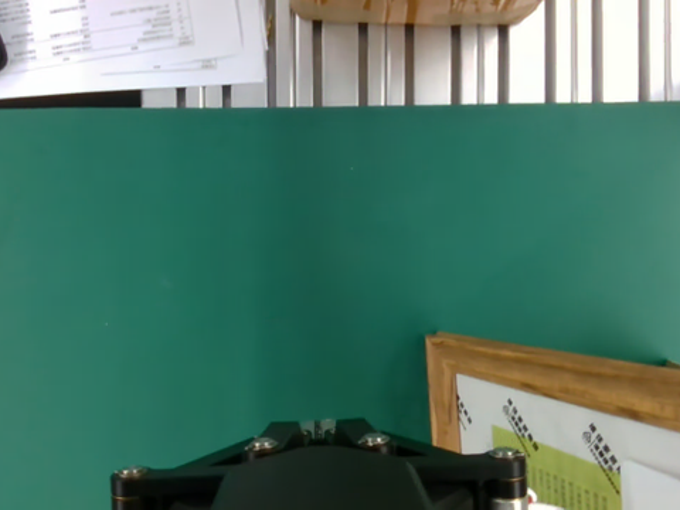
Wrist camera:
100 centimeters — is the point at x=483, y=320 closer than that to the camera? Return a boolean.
True
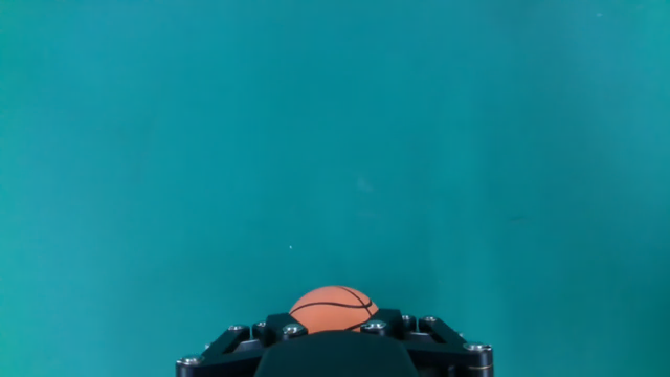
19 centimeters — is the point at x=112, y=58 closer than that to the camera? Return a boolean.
False
